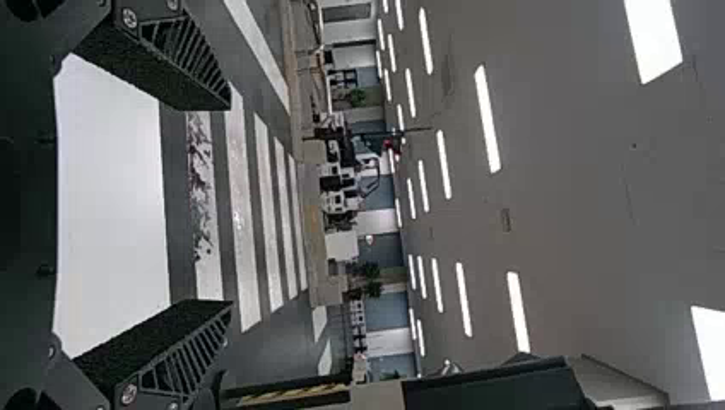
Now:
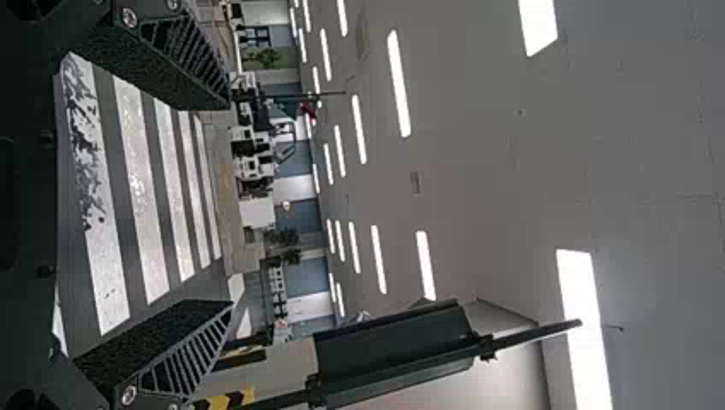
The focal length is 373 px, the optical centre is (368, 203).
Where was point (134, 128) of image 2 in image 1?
[239, 169]
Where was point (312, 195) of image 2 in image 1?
[394, 229]
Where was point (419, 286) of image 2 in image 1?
[511, 333]
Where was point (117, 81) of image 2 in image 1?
[226, 127]
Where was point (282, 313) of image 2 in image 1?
[362, 347]
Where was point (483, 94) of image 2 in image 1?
[585, 127]
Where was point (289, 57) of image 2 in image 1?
[375, 96]
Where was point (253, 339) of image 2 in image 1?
[337, 376]
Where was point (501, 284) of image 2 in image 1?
[614, 340]
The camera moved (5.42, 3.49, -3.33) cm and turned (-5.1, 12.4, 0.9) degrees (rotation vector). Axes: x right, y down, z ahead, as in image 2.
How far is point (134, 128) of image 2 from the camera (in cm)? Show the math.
Match in image 1: (239, 169)
Lens distortion: small
Corrected for the turn = (239, 169) rotated by (5.1, -12.4, -0.9) degrees = (136, 132)
Shift in y = 132 - 128 = 4 px, too small to triangulate
Depth ~ 310.3 cm
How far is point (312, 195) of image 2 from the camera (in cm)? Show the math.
Match in image 1: (394, 229)
Lens distortion: small
Corrected for the turn = (394, 229) rotated by (5.1, -12.4, -0.9) degrees = (313, 196)
Shift in x = 313 - 312 = 1 px, too small to triangulate
Depth ~ 1434.3 cm
